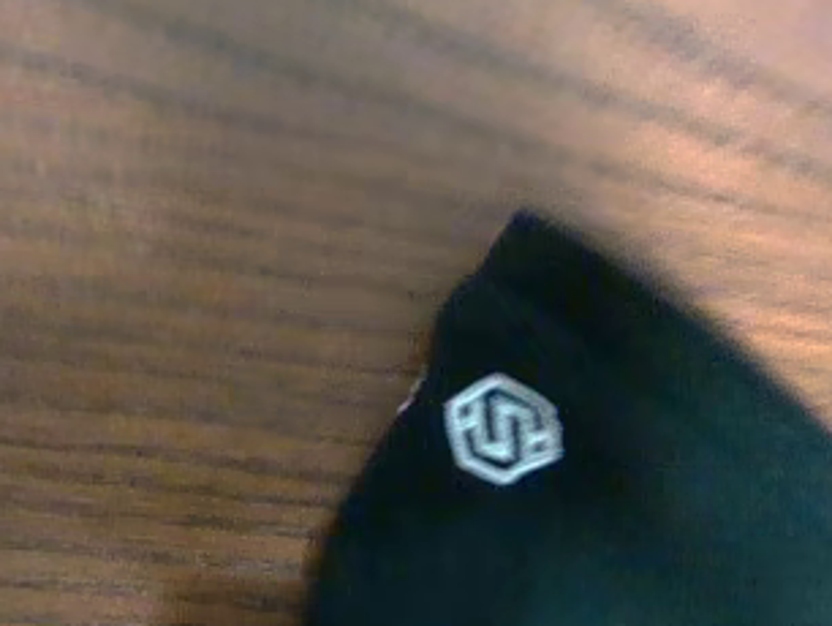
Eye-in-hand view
Were the black fabric at (585, 624) exchanged with an item placed at the very middle of the picture, in which direction, left or right, would the item be carried?
1) right
2) left
1
Sliding the camera sideways to get the black fabric at (585, 624) out of the shot quickest, which way should it move, right or left?
1) right
2) left
2
